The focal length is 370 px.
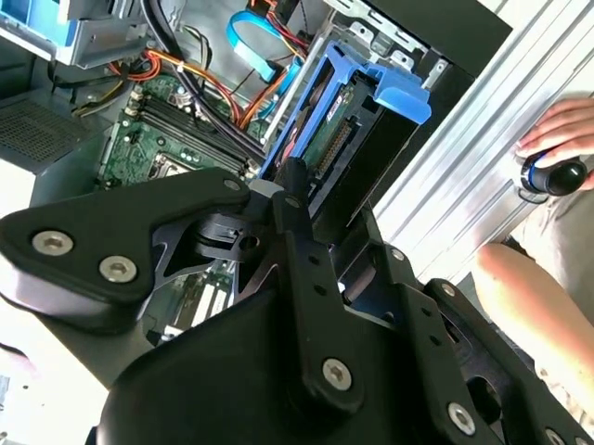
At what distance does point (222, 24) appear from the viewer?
386 mm

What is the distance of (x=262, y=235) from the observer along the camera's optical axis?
117 mm

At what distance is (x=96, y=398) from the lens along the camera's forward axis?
0.060m

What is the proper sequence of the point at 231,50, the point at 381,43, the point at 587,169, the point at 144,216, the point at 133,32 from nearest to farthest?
the point at 144,216, the point at 381,43, the point at 133,32, the point at 231,50, the point at 587,169

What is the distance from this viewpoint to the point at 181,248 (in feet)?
0.353

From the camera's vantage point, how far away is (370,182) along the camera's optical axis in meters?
0.137

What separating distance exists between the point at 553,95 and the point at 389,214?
231mm

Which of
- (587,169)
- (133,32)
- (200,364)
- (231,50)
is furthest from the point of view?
(587,169)

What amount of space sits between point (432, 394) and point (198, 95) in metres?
0.339

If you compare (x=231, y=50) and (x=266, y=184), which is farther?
(x=231, y=50)

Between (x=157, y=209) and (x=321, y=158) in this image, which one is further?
(x=321, y=158)

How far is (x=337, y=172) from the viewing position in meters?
0.138

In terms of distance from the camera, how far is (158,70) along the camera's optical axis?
36.5 cm

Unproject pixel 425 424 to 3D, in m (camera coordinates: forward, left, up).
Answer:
(0.066, -0.024, -0.037)

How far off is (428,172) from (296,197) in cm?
38.7

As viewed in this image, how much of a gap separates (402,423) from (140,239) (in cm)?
6.3

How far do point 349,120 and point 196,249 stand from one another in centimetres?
7.1

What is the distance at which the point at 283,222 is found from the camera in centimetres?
10.3

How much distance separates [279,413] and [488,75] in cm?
45.2

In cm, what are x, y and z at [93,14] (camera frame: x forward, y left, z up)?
(25.6, 14.3, 14.6)

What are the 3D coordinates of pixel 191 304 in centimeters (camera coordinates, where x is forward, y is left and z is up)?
(48.5, 13.8, -11.1)

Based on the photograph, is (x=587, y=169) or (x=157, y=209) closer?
(x=157, y=209)

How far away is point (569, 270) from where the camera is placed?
573 millimetres
